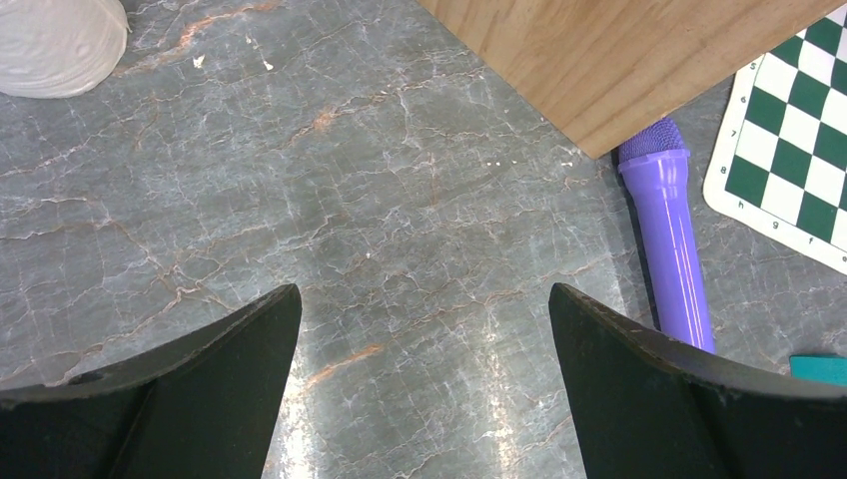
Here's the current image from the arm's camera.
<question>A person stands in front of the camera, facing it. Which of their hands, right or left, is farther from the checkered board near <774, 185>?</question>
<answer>right</answer>
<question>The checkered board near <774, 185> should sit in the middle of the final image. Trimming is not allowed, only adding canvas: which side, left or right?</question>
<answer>right</answer>
